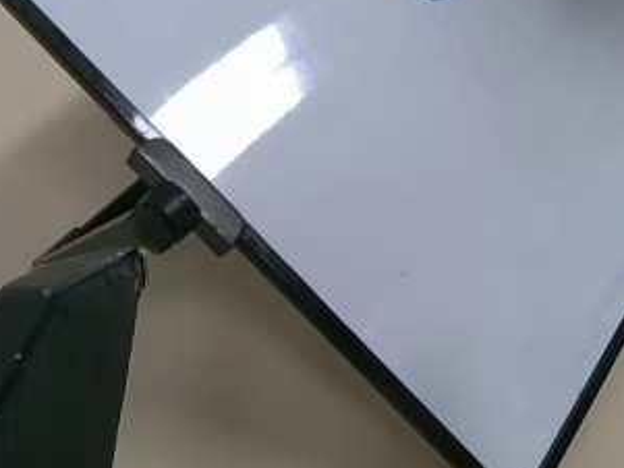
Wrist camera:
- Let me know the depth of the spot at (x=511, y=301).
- About 0.227 metres
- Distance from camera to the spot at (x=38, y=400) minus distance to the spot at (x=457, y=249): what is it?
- About -0.154 metres
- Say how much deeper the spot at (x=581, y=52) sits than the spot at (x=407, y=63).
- About 0.036 metres
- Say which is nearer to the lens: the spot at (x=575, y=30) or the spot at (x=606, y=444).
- The spot at (x=606, y=444)
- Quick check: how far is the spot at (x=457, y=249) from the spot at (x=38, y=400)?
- About 0.166 metres
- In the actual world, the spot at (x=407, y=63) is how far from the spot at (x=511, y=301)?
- About 0.074 metres
